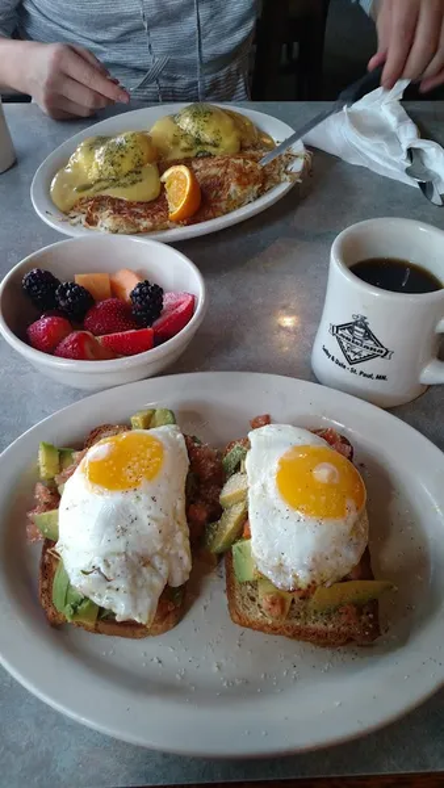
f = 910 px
is the knife at 333,109 nearer to camera compared to the avocado toast at 49,527 no
If I'm looking through this camera, how far away is the toasted bread slice at 167,600, in cm? Reply in plain English. About 50.4 centimeters.
Where along the depth axis is the fried egg at 128,523, counting from the camera, in cm? Reply in plain English. About 49.3 centimeters from the camera.
I'd like the distance from the camera to the avocado slice at 348,594. Measure in cm. Reply in plain English. Roughly 49.3 centimeters from the viewpoint.
Tell me how far into the scene the point at 92,548 sits, measured from the camera. Measure in cm. Reply in plain English. It's roughly 48.7 centimeters from the lens.
Which is at less depth: the point at 7,511 or the point at 221,254? Reply in plain English. The point at 7,511 is closer to the camera.
